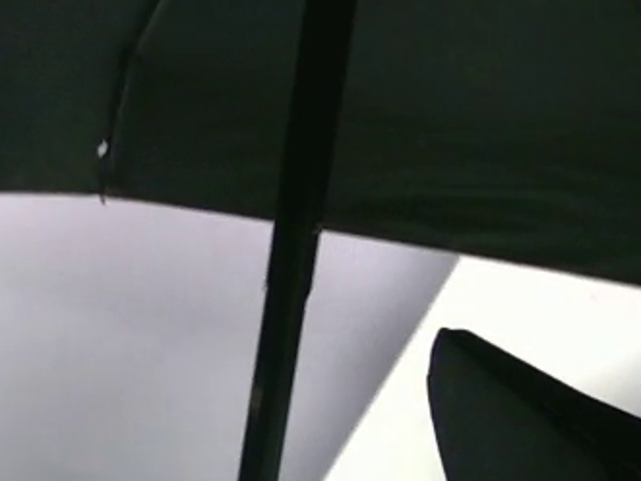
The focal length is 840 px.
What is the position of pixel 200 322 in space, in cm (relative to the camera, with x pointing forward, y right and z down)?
(81.2, -11.8, 8.0)

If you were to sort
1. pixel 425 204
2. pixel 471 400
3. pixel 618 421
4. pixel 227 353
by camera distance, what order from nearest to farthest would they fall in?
pixel 618 421
pixel 471 400
pixel 425 204
pixel 227 353

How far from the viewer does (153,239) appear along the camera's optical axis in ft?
2.58

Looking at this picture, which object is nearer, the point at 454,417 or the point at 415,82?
the point at 454,417

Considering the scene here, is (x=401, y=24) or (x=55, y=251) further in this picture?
(x=55, y=251)

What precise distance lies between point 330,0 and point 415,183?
329 mm

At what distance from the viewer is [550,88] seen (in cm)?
42.0

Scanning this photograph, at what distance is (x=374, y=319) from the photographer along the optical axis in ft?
2.90

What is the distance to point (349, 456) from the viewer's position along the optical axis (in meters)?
0.81

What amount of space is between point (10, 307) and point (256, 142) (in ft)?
1.15

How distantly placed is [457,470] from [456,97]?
32.4 cm

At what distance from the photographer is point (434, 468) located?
70.5 cm

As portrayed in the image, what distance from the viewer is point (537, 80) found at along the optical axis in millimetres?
417

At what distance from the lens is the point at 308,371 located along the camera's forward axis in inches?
34.06

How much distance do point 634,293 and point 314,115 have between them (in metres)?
0.52

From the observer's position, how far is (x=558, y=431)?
101 mm

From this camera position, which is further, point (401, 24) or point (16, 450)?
point (16, 450)

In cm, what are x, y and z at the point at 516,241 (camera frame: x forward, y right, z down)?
(50.3, 11.0, 0.1)

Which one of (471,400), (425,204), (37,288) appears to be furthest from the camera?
(37,288)

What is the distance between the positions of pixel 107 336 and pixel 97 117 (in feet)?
0.97

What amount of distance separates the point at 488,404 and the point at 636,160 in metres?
0.35

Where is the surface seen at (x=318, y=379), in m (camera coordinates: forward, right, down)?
(0.870, -0.004, 0.142)

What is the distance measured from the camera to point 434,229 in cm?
51.5
